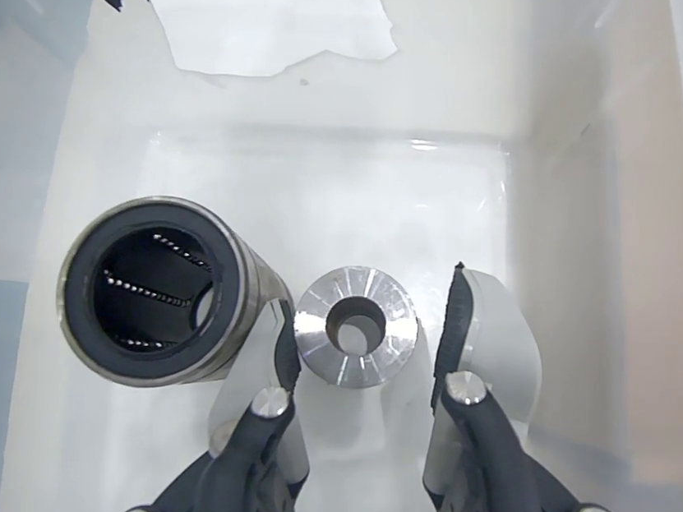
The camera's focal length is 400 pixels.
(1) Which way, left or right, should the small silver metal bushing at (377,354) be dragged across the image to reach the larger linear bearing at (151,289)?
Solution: left
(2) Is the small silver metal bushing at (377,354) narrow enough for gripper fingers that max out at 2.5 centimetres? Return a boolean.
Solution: false
